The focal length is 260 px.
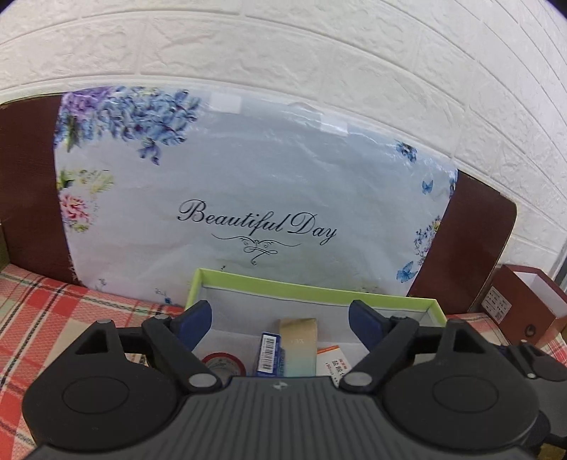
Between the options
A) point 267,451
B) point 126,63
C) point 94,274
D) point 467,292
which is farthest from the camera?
point 467,292

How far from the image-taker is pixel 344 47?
21.3 centimetres

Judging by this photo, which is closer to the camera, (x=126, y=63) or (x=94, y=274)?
(x=126, y=63)

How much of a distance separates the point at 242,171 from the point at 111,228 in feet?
0.53

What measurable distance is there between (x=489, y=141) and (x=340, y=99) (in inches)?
9.84

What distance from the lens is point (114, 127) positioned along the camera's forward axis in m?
0.20

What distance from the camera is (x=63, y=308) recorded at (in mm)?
240

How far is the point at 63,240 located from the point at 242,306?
0.24m

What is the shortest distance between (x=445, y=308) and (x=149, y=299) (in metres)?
0.48

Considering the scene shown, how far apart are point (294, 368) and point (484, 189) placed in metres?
0.35

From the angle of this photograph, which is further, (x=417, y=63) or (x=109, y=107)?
(x=417, y=63)

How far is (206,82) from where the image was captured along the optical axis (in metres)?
0.22

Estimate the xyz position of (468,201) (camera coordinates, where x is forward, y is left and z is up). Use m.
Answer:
(0.298, -0.265, 0.053)

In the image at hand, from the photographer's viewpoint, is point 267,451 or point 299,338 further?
point 299,338

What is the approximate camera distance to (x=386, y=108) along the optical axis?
25.0 cm

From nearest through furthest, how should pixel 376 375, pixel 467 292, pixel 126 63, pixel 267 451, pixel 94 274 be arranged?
pixel 267 451 < pixel 376 375 < pixel 126 63 < pixel 94 274 < pixel 467 292

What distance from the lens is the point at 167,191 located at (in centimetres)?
24.2

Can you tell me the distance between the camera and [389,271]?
33.2 cm

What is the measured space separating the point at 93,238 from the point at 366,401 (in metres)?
0.32

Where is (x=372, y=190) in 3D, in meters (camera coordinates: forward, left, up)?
(0.272, -0.101, 0.053)

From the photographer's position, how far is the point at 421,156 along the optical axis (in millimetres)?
262

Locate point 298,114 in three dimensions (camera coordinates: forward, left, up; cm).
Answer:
(22.9, -1.8, 11.8)

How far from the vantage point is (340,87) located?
0.23 m
